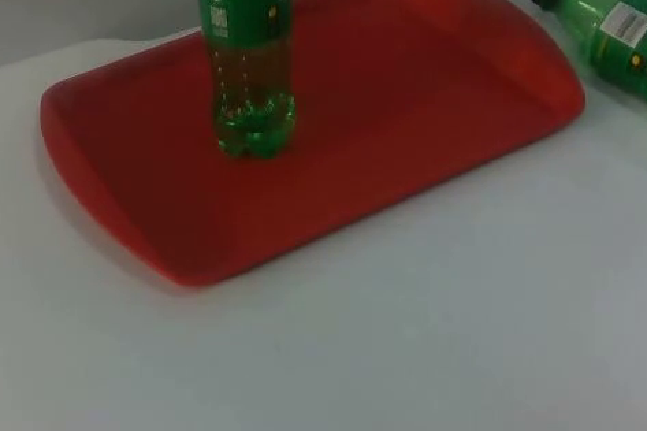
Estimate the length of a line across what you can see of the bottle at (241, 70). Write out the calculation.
True span ≈ 5.4 cm
Endpoints: (211, 71), (291, 69)
Apparent span = sqrt((291 - 211)^2 + (71 - 69)^2) = 80 px
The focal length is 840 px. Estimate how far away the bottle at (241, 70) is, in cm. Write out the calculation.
Distance = focal length * true span / apparent span = 840 * 5.4 / 80 = 56.7 cm
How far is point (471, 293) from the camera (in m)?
0.527
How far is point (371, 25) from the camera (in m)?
0.724
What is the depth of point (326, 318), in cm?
52.1
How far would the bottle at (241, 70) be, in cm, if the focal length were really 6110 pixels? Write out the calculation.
Distance = focal length * true span / apparent span = 6110 * 5.4 / 80 = 412.4 cm
